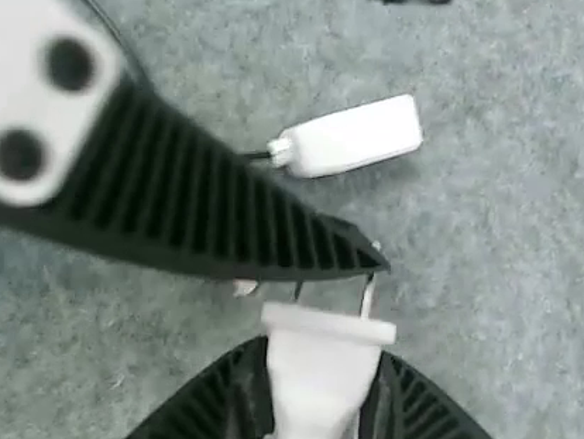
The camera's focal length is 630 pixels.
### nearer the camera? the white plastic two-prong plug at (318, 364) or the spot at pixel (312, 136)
the white plastic two-prong plug at (318, 364)

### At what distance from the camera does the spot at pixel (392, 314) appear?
26.0 centimeters

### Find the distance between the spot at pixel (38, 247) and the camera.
23.2 centimeters

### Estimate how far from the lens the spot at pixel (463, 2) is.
29.2 centimeters

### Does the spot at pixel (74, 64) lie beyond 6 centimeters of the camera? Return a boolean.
true

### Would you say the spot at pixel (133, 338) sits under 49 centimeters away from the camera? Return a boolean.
true

